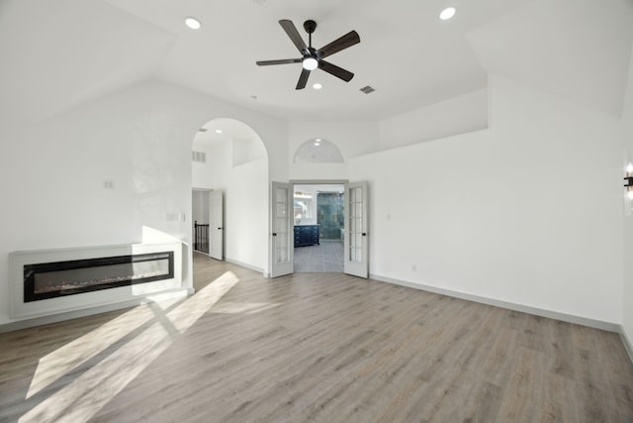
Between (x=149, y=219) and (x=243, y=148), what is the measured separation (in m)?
3.80

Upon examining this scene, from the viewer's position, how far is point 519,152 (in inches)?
143

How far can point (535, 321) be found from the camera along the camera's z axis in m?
3.31

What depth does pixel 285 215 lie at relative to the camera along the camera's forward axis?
19.6ft

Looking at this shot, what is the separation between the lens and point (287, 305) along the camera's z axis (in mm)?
3822

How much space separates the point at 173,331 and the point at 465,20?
490 cm

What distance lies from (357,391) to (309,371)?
461 millimetres

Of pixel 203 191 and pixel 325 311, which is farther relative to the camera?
pixel 203 191

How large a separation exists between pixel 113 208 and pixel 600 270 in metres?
6.49

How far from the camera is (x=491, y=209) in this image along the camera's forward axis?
12.7 feet

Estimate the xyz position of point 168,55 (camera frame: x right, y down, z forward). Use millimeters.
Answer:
(-2018, -2120, 3439)

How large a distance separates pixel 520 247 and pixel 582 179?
1096mm

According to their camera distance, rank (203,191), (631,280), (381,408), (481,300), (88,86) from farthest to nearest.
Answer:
(203,191)
(481,300)
(88,86)
(631,280)
(381,408)

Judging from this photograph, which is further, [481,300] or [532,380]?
[481,300]

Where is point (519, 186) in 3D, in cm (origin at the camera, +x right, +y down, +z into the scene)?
(293, -36, 363)

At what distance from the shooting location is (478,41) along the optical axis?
3104 mm

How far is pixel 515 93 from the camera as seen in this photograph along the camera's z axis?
3654 mm

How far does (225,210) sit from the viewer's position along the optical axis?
7.39 m

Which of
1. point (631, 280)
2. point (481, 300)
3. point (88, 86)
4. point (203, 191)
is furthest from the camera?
point (203, 191)

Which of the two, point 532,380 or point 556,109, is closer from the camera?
point 532,380

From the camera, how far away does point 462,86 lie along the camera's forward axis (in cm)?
432

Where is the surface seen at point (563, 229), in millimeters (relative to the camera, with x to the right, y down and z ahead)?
(3244, 234, 3312)

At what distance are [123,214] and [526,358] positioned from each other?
5.25 metres
